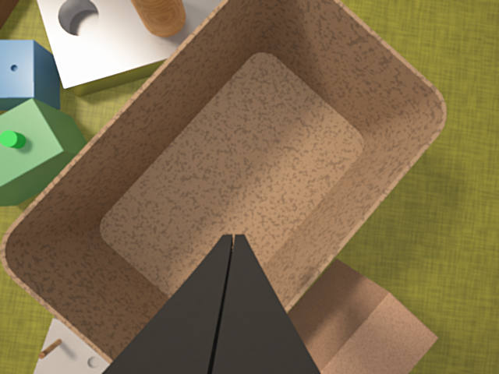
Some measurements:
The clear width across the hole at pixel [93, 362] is 0.4 in.
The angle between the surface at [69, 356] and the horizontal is 0 degrees.
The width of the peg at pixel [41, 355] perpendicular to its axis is 0.2 in.
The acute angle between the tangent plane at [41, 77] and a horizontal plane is 90 degrees.
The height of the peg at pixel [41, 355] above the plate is 0.8 in.
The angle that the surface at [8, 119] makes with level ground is 0 degrees.
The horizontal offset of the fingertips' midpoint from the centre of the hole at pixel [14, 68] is 9.7 in.
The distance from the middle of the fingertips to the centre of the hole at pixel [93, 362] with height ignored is 7.1 in.
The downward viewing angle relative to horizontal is 87 degrees.
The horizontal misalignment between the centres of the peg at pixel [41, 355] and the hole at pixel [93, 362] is 1.4 in.
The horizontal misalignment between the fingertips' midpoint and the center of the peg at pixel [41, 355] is 7.6 in.
